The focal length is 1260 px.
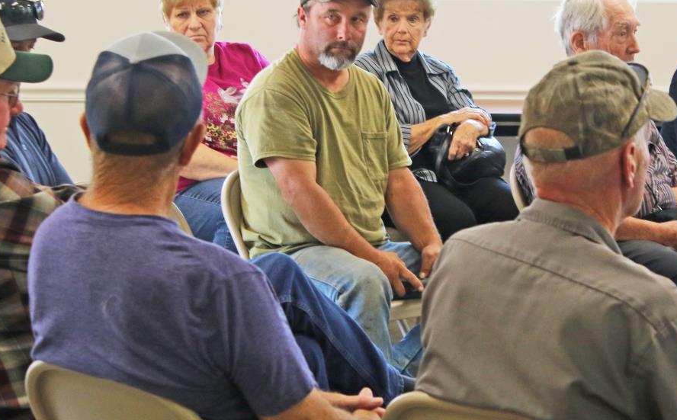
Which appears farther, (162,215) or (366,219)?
(366,219)

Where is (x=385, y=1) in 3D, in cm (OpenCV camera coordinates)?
(17, -73, 443)

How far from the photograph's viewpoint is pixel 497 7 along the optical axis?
5.84m

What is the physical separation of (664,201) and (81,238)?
2.32 metres

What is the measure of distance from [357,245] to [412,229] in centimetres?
32

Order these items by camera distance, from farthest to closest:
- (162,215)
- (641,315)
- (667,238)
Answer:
(667,238)
(162,215)
(641,315)

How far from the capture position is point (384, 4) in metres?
4.43

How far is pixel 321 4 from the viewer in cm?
364

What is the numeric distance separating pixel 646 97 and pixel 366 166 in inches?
74.7

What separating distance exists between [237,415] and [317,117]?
70.7 inches

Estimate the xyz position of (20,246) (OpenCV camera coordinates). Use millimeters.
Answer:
(-601, 70, 2439)

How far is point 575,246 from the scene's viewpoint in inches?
68.2

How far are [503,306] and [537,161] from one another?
9.4 inches

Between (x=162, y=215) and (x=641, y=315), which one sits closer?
(x=641, y=315)

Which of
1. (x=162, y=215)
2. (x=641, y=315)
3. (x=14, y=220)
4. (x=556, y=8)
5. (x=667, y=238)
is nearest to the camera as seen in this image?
(x=641, y=315)

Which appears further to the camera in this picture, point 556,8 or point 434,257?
point 556,8

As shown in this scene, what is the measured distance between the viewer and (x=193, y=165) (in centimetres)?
439

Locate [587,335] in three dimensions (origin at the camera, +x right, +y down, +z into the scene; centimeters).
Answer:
(33, 17, 165)

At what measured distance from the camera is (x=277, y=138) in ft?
11.5

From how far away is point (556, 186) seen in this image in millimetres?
1820

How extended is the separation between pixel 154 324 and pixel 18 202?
72cm

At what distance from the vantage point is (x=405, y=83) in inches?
174

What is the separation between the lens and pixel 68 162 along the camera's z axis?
238 inches
